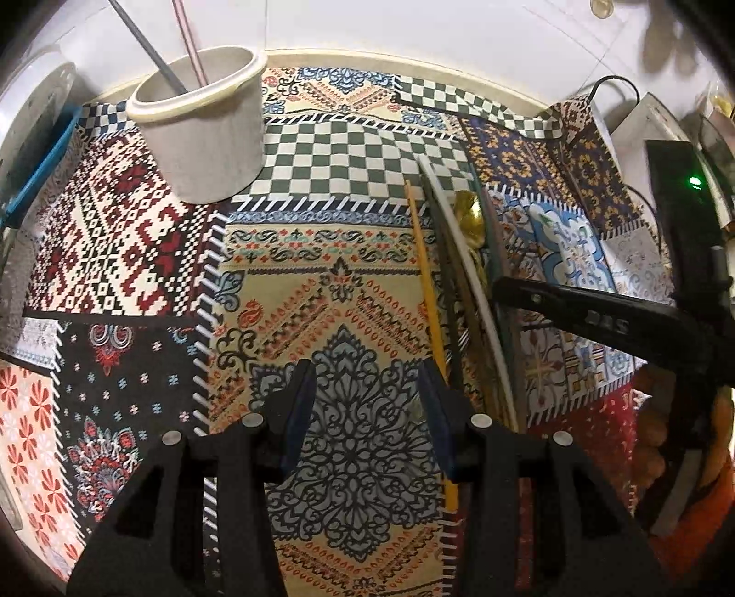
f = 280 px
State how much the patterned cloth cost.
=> Can't tell from the photo.
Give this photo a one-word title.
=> Patchwork
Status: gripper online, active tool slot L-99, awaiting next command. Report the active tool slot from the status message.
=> The active tool slot is L-99.
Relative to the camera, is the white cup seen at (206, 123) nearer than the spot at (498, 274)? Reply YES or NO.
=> YES
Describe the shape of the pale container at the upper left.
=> It's round and open at the top, tapering slightly towards its base.
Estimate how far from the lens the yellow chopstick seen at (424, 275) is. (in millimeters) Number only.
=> 185
